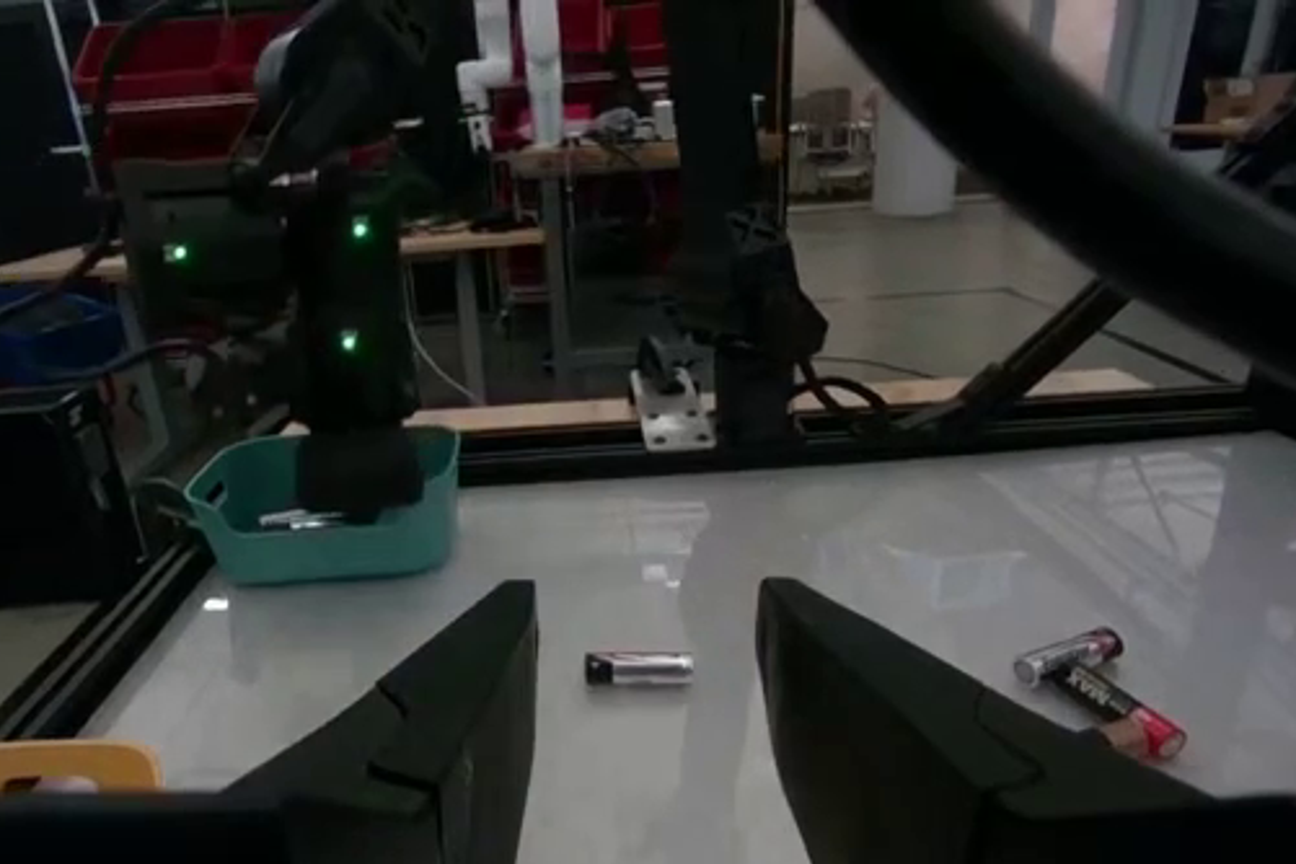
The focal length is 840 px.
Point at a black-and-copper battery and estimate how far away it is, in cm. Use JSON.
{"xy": [614, 668], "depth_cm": 38.0}
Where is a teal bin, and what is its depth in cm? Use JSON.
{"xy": [239, 490], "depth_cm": 53.6}
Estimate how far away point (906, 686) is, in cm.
7.4
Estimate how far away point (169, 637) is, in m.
0.444
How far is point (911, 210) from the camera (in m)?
5.350
